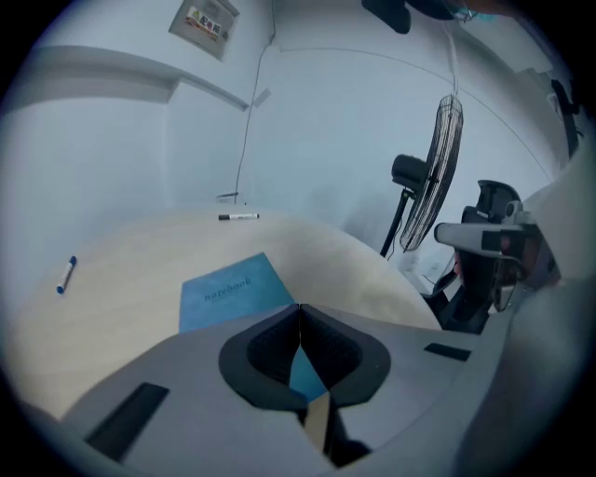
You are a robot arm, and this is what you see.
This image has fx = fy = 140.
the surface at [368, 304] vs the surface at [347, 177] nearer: surface at [368, 304]
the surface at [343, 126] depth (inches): 38
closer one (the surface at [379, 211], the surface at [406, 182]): surface at [406, 182]
